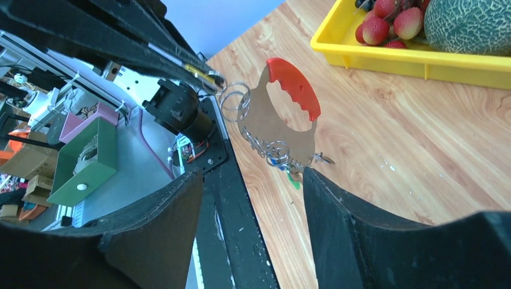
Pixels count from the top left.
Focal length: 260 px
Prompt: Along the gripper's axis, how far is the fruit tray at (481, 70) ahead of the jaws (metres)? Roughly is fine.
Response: Around 0.19 m forward.

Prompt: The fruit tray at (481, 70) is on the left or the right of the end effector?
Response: From what I can see, right.

